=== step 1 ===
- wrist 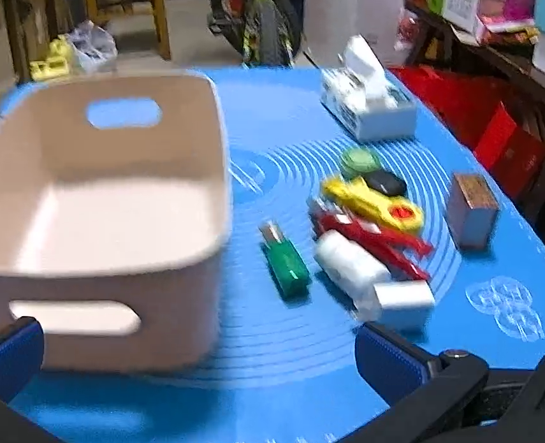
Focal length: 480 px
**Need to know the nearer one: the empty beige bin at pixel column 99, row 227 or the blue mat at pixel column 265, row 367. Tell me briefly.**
The blue mat is closest.

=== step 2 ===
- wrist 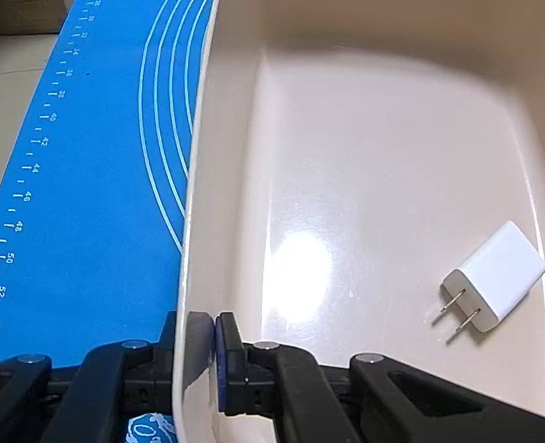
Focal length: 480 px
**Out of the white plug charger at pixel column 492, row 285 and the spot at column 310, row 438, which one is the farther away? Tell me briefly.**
The white plug charger at pixel column 492, row 285 lies farther out.

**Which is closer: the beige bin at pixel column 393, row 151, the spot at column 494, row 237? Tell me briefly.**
I'd say the spot at column 494, row 237.

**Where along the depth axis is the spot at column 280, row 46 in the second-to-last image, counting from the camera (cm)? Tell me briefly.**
Looks like 100 cm.

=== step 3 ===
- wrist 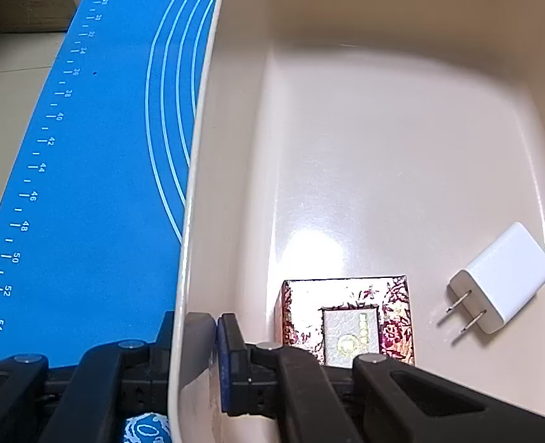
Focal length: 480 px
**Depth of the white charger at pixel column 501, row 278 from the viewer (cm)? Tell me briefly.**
The camera is 21 cm from the white charger at pixel column 501, row 278.

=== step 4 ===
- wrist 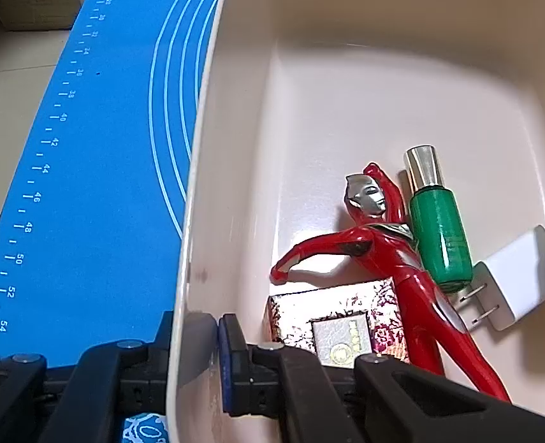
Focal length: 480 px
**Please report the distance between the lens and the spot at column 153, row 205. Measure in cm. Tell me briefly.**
The camera is 25 cm from the spot at column 153, row 205.

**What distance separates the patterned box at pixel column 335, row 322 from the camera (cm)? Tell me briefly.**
The camera is 18 cm from the patterned box at pixel column 335, row 322.

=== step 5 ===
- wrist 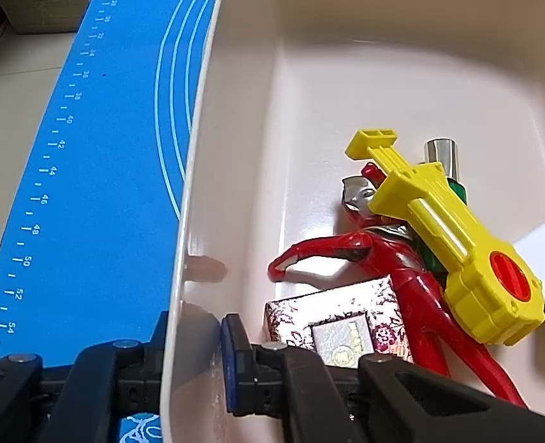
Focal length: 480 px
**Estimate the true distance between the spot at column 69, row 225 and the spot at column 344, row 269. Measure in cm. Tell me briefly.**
Just about 15 cm.

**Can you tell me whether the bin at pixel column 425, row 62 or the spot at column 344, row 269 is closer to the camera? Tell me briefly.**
I'd say the spot at column 344, row 269.

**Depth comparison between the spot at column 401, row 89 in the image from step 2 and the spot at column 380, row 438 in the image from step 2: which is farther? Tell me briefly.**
The spot at column 401, row 89 in the image from step 2.

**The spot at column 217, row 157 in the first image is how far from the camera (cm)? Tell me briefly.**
Approximately 44 cm.

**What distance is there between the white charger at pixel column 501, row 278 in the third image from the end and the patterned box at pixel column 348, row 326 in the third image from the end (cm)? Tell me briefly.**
They're about 9 cm apart.

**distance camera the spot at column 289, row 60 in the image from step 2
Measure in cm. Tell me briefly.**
Approximately 29 cm.

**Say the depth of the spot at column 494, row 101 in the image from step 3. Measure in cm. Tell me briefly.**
Somewhere near 29 cm.

